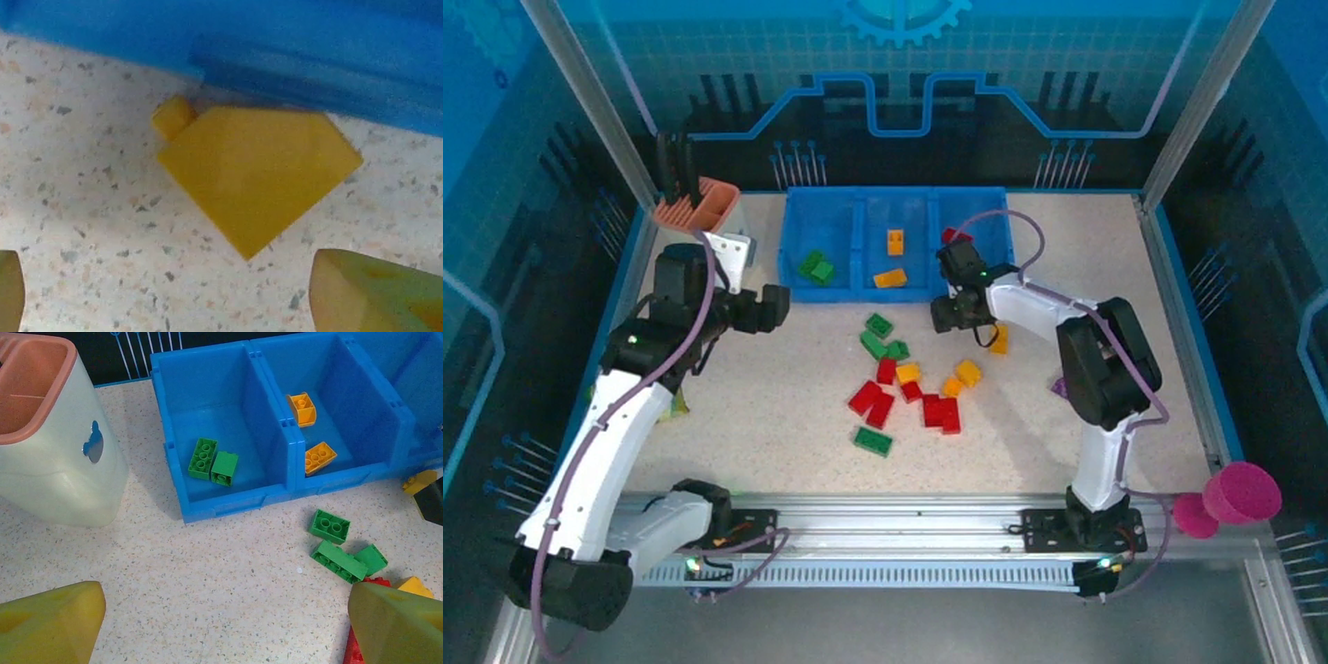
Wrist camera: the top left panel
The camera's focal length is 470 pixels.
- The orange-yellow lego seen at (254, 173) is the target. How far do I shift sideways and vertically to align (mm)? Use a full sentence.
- Along its own axes, the gripper should go toward the orange-yellow lego seen at (254, 173) by 17mm to the right and 18mm up.
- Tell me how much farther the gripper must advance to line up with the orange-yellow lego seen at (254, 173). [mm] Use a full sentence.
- The gripper's remaining advance to be level with the orange-yellow lego seen at (254, 173) is 9mm.
